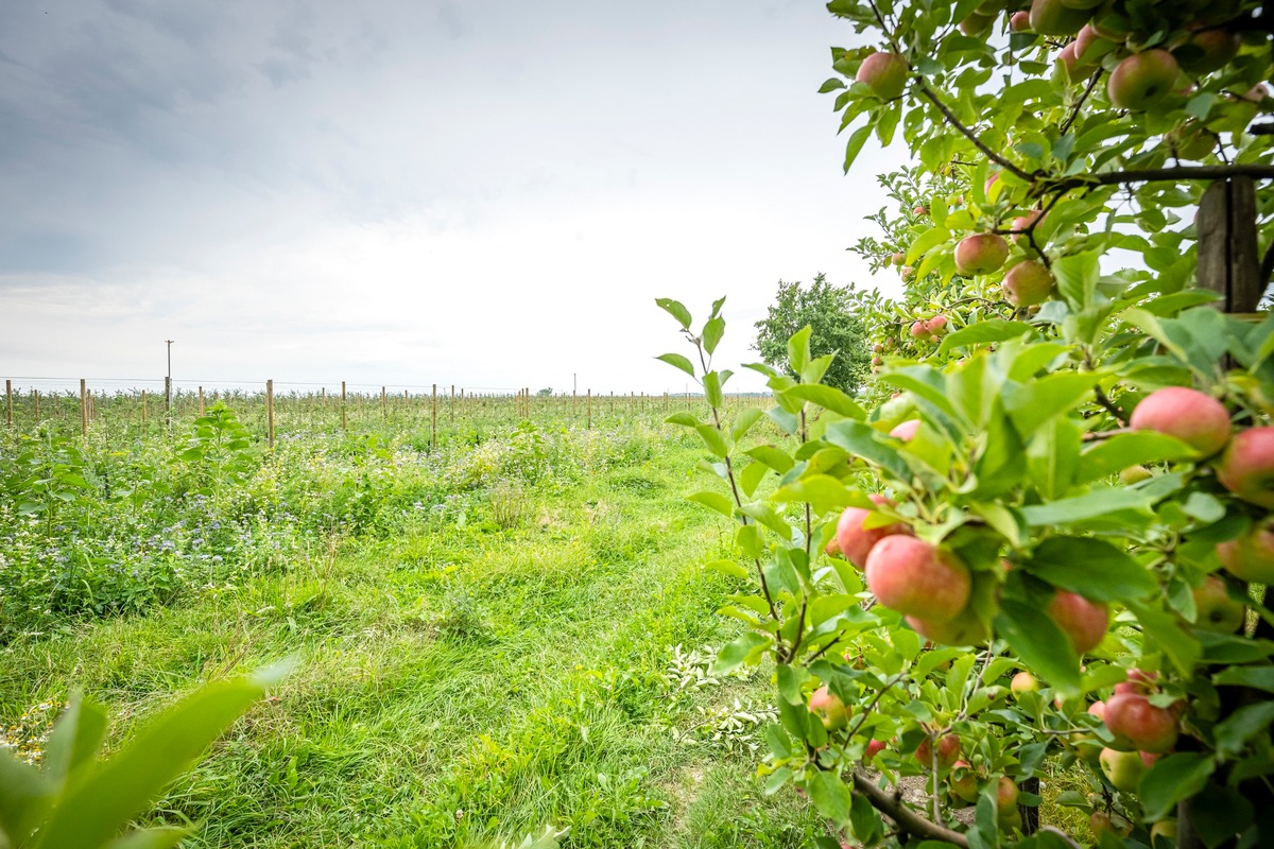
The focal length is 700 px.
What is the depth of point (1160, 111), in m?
0.68
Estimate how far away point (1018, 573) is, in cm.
47.4
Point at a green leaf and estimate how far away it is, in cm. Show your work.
Pixel: (1090, 569)
Endpoints: (1033, 554), (1158, 587)
Apparent size = sqrt((1158 - 1033)^2 + (587 - 554)^2) = 129 px
Real size: about 8.2 cm
Distance = focal length * real size / apparent size = 700 * 8.2 / 129 = 44.5 cm
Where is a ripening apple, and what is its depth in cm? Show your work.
Pixel: (917, 578)
Endpoints: (867, 555), (967, 602)
Apparent size = sqrt((967 - 867)^2 + (602 - 555)^2) = 110 px
Real size: about 7.3 cm
Distance = focal length * real size / apparent size = 700 * 7.3 / 110 = 46.5 cm
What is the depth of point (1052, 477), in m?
0.44
